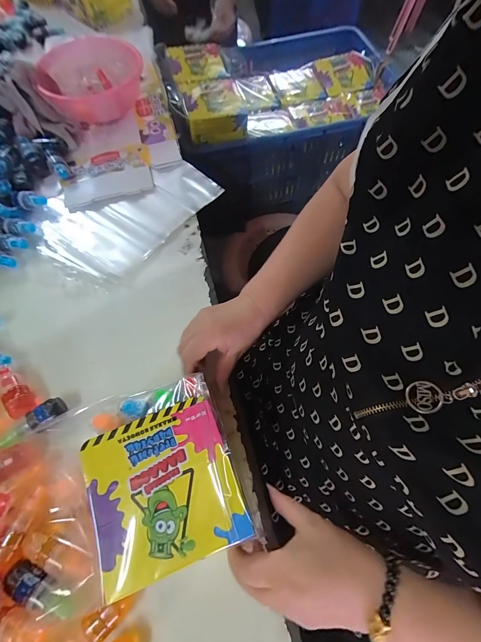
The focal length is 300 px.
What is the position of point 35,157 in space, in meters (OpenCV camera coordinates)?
(-0.388, -0.310, 0.564)

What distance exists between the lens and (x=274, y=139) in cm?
71.2

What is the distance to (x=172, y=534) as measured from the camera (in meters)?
0.259

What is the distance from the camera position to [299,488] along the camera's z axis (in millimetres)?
357

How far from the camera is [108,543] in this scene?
25.8cm

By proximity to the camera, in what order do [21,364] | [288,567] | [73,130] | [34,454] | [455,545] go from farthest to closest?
[73,130]
[21,364]
[34,454]
[288,567]
[455,545]

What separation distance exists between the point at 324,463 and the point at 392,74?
3.351 ft

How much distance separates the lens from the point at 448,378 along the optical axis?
0.605 feet

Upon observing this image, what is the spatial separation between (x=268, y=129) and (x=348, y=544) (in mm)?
867

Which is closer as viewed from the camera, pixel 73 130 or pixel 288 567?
pixel 288 567

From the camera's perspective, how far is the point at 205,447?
11.19 inches

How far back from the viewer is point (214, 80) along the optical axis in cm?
72.5

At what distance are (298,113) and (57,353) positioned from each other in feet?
2.678

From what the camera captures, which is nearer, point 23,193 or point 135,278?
point 135,278

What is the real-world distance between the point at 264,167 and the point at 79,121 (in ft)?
1.406

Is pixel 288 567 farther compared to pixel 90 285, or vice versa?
pixel 90 285

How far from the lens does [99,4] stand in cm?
81.8

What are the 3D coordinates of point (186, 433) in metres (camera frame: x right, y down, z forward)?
(-0.053, 0.109, 0.290)

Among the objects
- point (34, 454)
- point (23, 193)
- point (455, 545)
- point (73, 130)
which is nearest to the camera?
point (455, 545)

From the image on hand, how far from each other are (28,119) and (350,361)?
76.7 cm

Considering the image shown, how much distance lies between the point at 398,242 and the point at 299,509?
0.256 meters

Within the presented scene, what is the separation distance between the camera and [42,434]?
1.184ft

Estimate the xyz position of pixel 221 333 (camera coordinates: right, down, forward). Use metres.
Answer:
(-0.023, 0.015, 0.353)
